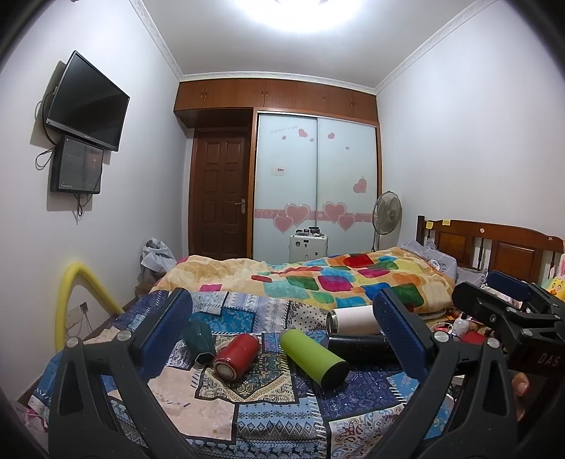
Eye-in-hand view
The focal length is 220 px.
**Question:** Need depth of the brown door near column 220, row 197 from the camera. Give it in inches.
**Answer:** Somewhere near 113.4 in.

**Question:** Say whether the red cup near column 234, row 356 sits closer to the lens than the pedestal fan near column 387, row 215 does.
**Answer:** Yep

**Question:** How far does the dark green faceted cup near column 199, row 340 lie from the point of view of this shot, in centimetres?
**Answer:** 38.0 cm or so.

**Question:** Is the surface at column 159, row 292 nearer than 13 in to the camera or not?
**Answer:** Nope

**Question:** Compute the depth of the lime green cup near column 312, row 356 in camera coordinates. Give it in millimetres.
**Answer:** It's about 344 mm away.

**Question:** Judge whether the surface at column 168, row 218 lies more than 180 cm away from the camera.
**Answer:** Yep

